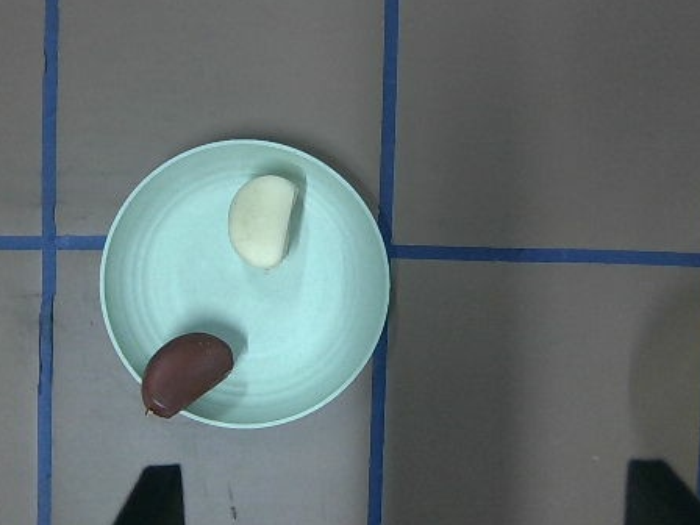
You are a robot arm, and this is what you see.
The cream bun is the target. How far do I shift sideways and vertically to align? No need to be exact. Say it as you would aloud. left: three inches; up: one inch
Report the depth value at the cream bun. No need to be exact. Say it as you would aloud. nineteen inches
